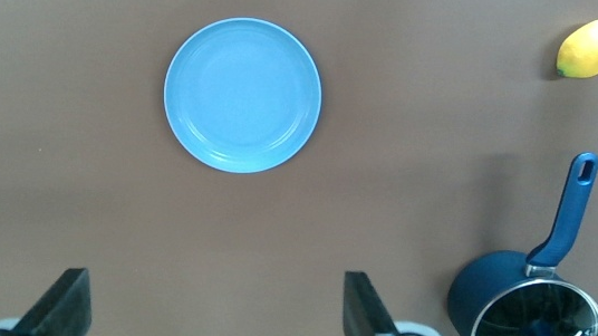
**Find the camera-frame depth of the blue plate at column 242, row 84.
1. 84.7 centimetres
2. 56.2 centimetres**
2

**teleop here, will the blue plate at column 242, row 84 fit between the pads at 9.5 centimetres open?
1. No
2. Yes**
1

